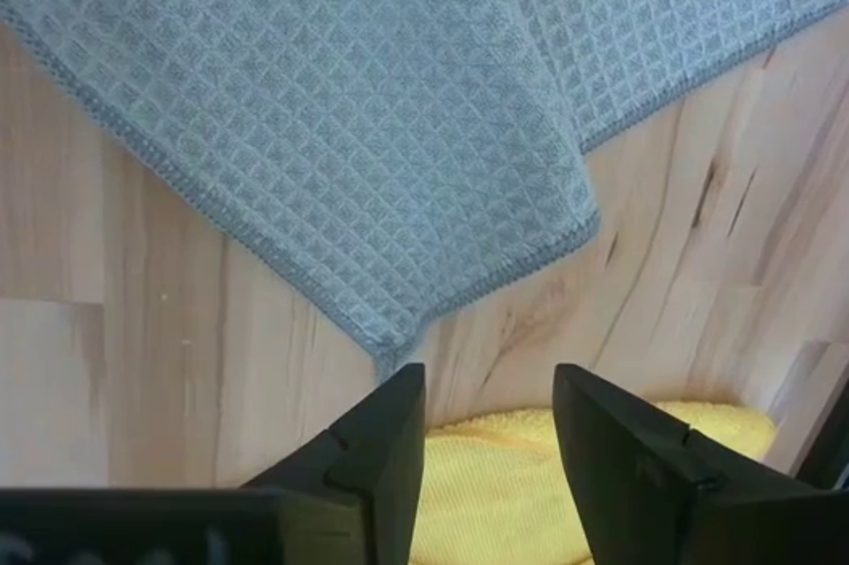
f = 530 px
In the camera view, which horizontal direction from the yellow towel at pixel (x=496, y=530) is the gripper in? Left
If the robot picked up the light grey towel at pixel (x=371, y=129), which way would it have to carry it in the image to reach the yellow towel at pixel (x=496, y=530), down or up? Down
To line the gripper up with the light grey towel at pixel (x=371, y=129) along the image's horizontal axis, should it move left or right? Left
